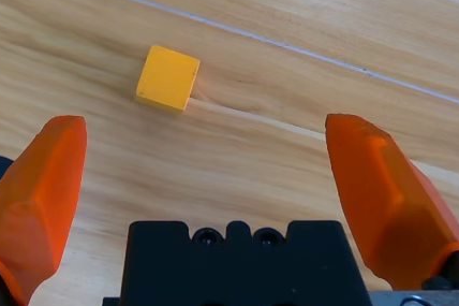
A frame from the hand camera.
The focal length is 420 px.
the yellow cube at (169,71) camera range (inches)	12
